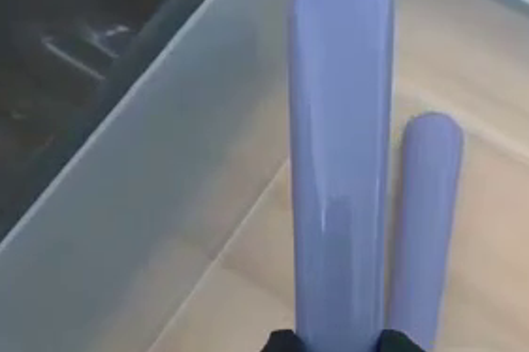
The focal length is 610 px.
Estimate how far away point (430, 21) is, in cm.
20.6
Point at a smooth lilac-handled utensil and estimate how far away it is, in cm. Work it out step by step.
Position in the image: (341, 14)
Endpoints: (296, 270), (383, 270)
Span in pixels = 383 - 296 = 87 px
Physical span ~ 1.4 cm
Depth = focal length * physical span / span in pixels = 610 * 1.4 / 87 = 9.8 cm
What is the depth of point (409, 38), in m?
0.204
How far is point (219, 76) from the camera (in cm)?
20.1
